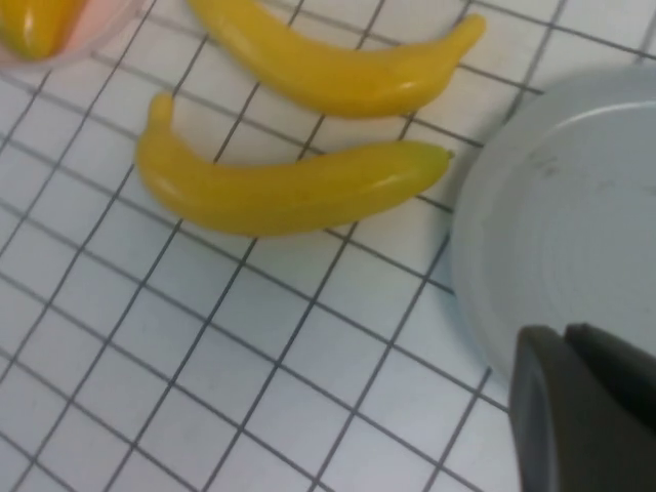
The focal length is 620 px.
Checking the spot at x=155, y=87 against the grey plate seen at x=574, y=227, the one with less depth is the grey plate seen at x=574, y=227.
The z-distance from the camera to the spot at x=401, y=443 is 0.313 m.
Measured from the camera, the spot at x=482, y=398 is 0.308 m away.
The camera's distance to the spot at x=414, y=448 comes out to 0.310 m.
The estimated distance from the spot at x=155, y=87 to the grey plate seen at x=574, y=227 is 0.269 m.
Looking through the camera, the spot at x=50, y=134 is about 0.419 m away.
A string stretched from the spot at x=468, y=249 to the spot at x=300, y=139 would measure 0.119 m.
In this image, the depth of the spot at x=300, y=139 is roughly 0.367 m.
